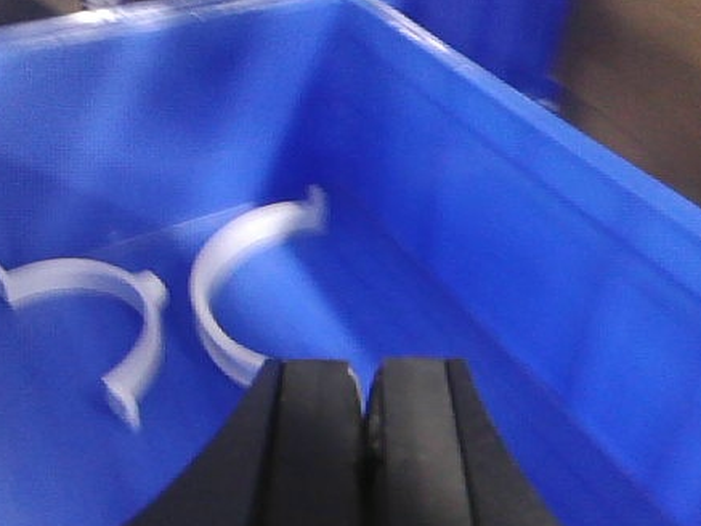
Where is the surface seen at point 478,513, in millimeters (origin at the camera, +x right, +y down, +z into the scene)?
(13, 25, 83)

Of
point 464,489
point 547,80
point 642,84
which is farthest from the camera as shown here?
point 547,80

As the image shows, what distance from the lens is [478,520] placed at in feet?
0.271

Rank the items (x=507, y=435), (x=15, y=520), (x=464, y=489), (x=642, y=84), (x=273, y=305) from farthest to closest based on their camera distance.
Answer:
(x=642, y=84)
(x=273, y=305)
(x=507, y=435)
(x=15, y=520)
(x=464, y=489)

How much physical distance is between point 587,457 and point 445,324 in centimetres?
11.7

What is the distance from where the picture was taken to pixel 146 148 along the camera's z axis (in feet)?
1.721

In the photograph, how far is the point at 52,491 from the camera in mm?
412

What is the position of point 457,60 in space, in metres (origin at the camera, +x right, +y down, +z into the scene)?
(0.064, -0.121, 0.464)

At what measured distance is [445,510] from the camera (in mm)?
83

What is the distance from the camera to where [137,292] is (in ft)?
1.642

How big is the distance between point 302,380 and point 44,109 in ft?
1.381

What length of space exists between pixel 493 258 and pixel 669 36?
0.829 feet

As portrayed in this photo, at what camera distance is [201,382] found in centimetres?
46.9

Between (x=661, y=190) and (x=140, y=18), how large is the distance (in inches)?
12.69

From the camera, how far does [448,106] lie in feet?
1.557

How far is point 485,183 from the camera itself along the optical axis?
46.7 cm

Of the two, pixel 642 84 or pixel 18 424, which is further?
pixel 642 84

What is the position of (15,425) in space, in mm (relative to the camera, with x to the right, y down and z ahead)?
(-180, 87, 438)

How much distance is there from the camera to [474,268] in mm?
503

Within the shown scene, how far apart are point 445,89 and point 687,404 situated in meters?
0.216

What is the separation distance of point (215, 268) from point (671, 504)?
303 mm

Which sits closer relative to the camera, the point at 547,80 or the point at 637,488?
the point at 637,488

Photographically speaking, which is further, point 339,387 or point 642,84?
point 642,84
